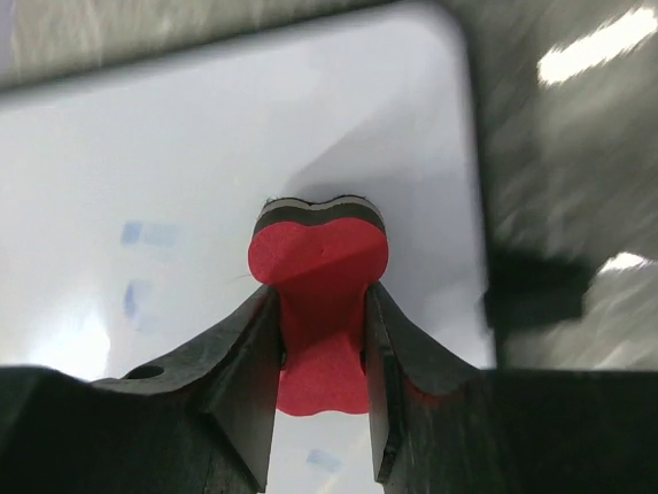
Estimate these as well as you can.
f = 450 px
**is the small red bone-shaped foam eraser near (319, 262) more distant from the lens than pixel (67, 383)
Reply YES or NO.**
YES.

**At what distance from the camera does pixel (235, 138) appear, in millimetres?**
Approximately 129 mm.

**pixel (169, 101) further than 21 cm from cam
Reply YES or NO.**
NO.

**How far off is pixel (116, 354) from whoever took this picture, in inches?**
Roughly 6.6 in from the viewpoint.

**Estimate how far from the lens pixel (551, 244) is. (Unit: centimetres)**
The camera is 15.1 cm from pixel (551, 244).

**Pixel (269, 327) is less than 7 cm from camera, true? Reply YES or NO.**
NO.

